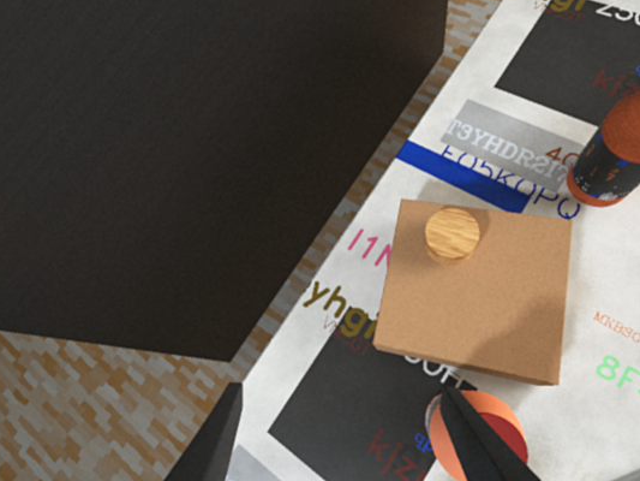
From the camera, how far is the bottle at x=636, y=137?

0.279 meters

Determine whether the cylinder at x=450, y=236 is positioned farther from the camera than the spot at pixel x=441, y=107.

Nope

I'm trying to tell which is farther from the camera, the spot at pixel x=588, y=28 or the box at x=479, y=295.

The spot at pixel x=588, y=28

Estimate the distance from the camera to the spot at pixel x=246, y=434.

0.359 meters

Please estimate how far the cylinder at x=450, y=236 lies from the spot at pixel x=406, y=312.

0.064 meters

i need the depth for the spot at pixel x=406, y=312

0.314 meters

Please tell me the depth of the spot at pixel x=190, y=348 as seen from the camera.

0.993 meters

